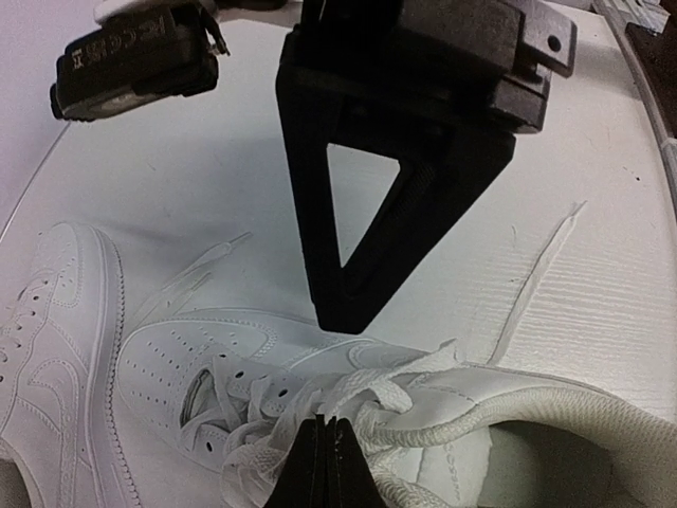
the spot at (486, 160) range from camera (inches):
4
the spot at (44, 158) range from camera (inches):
16
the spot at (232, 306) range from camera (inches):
9
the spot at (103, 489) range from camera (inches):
6
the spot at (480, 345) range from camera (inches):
8
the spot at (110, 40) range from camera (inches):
3
